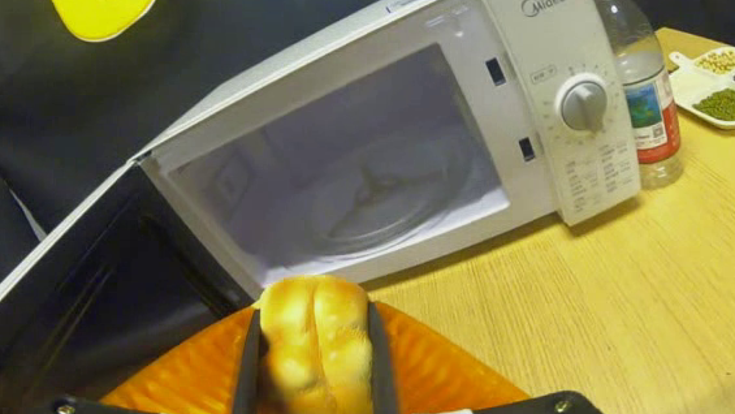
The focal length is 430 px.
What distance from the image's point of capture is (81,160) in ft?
2.395

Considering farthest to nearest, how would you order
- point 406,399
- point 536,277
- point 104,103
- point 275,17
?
point 104,103, point 275,17, point 536,277, point 406,399

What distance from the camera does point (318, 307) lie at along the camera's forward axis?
13.2 cm

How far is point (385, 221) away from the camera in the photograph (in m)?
0.405

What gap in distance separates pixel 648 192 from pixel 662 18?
0.439 metres

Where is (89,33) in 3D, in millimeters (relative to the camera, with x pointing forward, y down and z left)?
(585, -344, 500)

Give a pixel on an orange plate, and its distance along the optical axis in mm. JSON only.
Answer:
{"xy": [435, 374], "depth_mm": 103}

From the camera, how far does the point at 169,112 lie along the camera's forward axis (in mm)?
671

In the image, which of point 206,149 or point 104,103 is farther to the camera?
point 104,103

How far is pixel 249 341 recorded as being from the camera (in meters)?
0.119

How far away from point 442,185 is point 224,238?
0.212m

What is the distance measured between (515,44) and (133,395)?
28.0 centimetres

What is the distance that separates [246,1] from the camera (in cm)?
55.6

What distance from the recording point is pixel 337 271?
1.269 ft

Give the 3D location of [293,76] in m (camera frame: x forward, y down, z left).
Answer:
(0.271, -0.100, 0.049)

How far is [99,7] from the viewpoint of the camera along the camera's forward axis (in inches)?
21.99

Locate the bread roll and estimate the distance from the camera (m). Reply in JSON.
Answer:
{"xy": [315, 354], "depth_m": 0.118}

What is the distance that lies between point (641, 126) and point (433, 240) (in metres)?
0.214

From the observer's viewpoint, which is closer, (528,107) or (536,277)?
(528,107)
